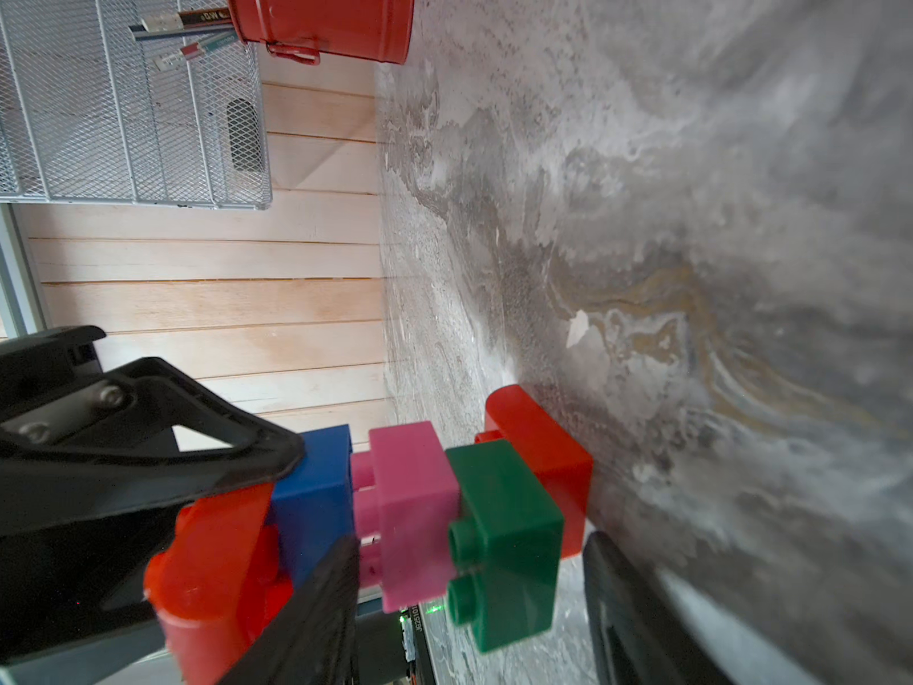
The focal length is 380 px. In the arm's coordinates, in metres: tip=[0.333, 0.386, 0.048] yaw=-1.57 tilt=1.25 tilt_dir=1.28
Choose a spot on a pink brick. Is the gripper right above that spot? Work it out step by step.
Pink brick: at (412, 504)
Spot straight below the gripper: (572, 531)
Offset right in the picture ≈ 0.005 m (as if seen from straight overhead; perspective puts the point's pixel left of the landing spot)
Offset up in the picture ≈ 0.019 m
Picture right, in the arm's axes = (cos(yaw), sin(yaw)) = (cos(-1.57), sin(-1.57)) = (0.001, -1.000)
Picture up, in the arm's axes = (-sin(yaw), cos(yaw)) = (1.000, 0.001)
Move = offset right * picture right + offset up * picture up = 0.005 * (0.001, -1.000) + 0.019 * (1.000, 0.001) = (0.019, -0.005) m
Target = tip + move = (0.333, 0.386) + (0.019, -0.005) = (0.352, 0.381) m
Distance to move = sqrt(0.019^2 + (-0.005)^2) = 0.01965 m
Lined up (within 0.02 m)? 0.01965 < 0.02, so yes
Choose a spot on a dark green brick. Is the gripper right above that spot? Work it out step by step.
Dark green brick: at (506, 546)
Spot straight below the gripper: (572, 531)
Offset right in the picture ≈ 0.018 m (as if seen from straight overhead; perspective puts the point's pixel left of the landing spot)
Offset up in the picture ≈ 0.016 m (as if seen from straight overhead; perspective puts the point's pixel below the landing spot)
Picture right, in the arm's axes = (cos(yaw), sin(yaw)) = (cos(-1.57), sin(-1.57)) = (0.001, -1.000)
Picture up, in the arm's axes = (-sin(yaw), cos(yaw)) = (1.000, 0.001)
Move = offset right * picture right + offset up * picture up = 0.018 * (0.001, -1.000) + 0.016 * (1.000, 0.001) = (0.016, -0.018) m
Target = tip + move = (0.333, 0.386) + (0.016, -0.018) = (0.349, 0.368) m
Distance to move = sqrt(0.016^2 + (-0.018)^2) = 0.024 m
Lined up (within 0.02 m)? 0.024 >= 0.02, so no
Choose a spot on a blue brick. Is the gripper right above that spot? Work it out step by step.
Blue brick: at (313, 474)
Spot straight below the gripper: (572, 531)
Offset right in the picture ≈ -0.024 m
Offset up in the picture ≈ 0.014 m
Picture right, in the arm's axes = (cos(yaw), sin(yaw)) = (cos(-1.57), sin(-1.57)) = (0.001, -1.000)
Picture up, in the arm's axes = (-sin(yaw), cos(yaw)) = (1.000, 0.001)
Move = offset right * picture right + offset up * picture up = -0.024 * (0.001, -1.000) + 0.014 * (1.000, 0.001) = (0.014, 0.024) m
Target = tip + move = (0.333, 0.386) + (0.014, 0.024) = (0.347, 0.410) m
Distance to move = sqrt(0.014^2 + 0.024^2) = 0.028 m
Lined up (within 0.02 m)? 0.028 >= 0.02, so no
